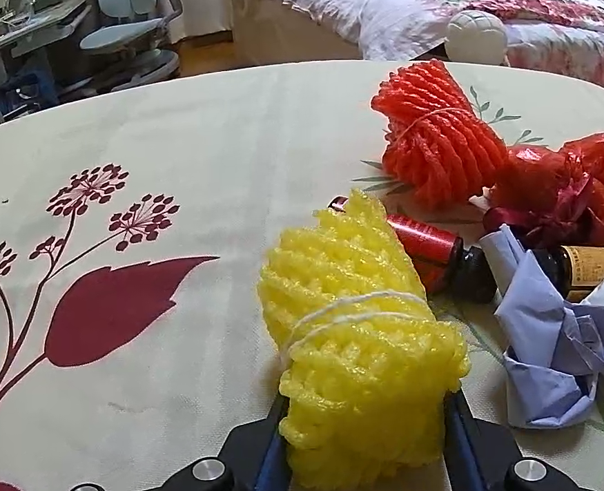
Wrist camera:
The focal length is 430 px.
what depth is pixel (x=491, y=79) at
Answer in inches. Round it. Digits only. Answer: 13
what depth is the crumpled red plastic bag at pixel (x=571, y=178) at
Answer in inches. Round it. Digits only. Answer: 6
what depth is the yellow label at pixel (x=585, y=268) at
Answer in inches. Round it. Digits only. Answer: 5
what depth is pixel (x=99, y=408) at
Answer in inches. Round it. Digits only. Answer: 5
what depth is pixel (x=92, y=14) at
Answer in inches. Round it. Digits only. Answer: 83
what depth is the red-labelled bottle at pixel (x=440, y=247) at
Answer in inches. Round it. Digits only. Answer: 6
